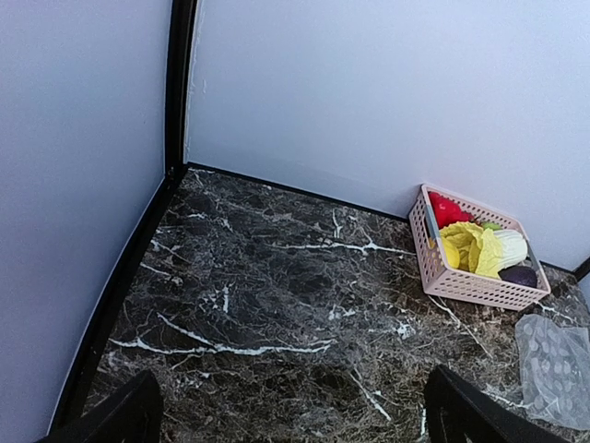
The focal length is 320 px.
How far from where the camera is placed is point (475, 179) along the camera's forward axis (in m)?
0.552

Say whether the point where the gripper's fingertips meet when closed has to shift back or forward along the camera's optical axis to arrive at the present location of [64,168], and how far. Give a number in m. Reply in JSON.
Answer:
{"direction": "forward", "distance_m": 0.154}

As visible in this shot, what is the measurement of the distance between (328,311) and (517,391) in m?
0.381

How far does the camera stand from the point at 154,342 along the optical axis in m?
0.341

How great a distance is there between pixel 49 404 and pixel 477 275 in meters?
0.611

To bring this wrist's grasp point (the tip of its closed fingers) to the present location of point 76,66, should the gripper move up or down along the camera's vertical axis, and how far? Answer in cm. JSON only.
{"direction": "up", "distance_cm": 19.5}

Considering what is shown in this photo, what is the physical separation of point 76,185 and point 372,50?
43.7 centimetres

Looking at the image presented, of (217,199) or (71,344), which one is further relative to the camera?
(217,199)

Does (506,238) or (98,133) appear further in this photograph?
(506,238)

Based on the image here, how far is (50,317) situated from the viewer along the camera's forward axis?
250 mm

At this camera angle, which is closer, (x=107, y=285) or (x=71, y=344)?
(x=71, y=344)

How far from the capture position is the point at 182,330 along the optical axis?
0.363 metres

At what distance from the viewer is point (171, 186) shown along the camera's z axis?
1.731 ft

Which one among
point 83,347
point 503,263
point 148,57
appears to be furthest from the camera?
point 503,263

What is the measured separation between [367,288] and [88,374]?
409 mm

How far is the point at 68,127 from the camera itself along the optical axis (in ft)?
0.780

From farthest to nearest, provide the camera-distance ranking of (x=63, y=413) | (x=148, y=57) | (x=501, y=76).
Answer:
(x=501, y=76) → (x=148, y=57) → (x=63, y=413)

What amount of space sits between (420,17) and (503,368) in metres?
0.587

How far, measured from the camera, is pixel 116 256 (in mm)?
406

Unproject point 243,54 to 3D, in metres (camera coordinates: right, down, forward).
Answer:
(-0.068, -0.263, 0.447)

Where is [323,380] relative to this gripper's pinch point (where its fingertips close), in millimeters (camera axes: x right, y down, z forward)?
(42, 143, 268)

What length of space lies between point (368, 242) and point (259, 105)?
0.988 ft

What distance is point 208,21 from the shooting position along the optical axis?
16.17 inches

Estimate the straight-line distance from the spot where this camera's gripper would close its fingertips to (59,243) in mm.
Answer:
284

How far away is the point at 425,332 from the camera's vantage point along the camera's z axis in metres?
0.441

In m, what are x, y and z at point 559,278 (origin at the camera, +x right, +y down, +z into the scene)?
(0.751, 0.153, 0.639)

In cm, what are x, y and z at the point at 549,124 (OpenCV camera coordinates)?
(50.3, -18.9, 44.0)
